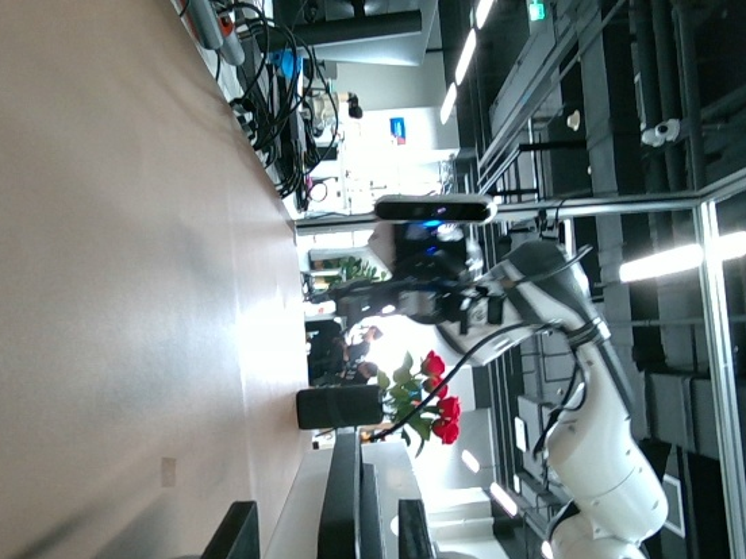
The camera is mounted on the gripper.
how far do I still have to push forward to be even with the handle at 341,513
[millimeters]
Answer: Along the gripper's pointing direction, the handle at 341,513 lies ahead of the fingertips by 9 mm.
